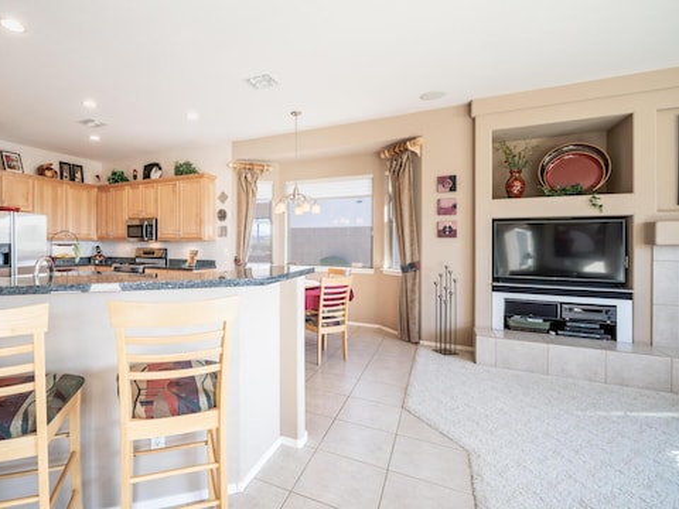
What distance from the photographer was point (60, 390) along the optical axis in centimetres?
108

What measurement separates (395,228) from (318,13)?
9.43 feet

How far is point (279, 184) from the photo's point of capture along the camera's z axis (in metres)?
5.31

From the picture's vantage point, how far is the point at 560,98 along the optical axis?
3700 mm

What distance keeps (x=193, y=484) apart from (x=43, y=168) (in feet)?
18.7

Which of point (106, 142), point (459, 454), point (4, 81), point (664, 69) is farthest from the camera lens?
point (106, 142)

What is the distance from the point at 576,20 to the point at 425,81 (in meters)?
1.16

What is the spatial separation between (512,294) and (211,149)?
4774 mm

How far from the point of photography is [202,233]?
489 centimetres

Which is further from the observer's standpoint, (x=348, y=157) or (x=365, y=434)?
(x=348, y=157)

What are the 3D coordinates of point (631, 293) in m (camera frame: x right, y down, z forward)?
(2.83, 0.39, 3.61)

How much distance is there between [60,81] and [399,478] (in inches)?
172

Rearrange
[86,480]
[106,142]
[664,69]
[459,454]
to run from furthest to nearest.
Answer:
[106,142]
[664,69]
[459,454]
[86,480]

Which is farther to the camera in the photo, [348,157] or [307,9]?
[348,157]

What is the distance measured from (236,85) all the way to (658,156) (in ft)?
13.9

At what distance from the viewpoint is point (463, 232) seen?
407 centimetres

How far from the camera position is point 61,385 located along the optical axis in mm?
1103

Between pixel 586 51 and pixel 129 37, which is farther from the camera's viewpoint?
pixel 586 51

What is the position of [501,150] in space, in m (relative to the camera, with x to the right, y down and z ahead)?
(1.94, -1.29, 4.27)

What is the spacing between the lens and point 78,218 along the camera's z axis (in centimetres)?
497

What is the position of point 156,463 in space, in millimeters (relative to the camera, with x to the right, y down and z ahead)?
(-914, 1032, 1437)

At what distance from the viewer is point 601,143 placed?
4173 mm

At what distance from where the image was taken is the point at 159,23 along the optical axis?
2.14 metres
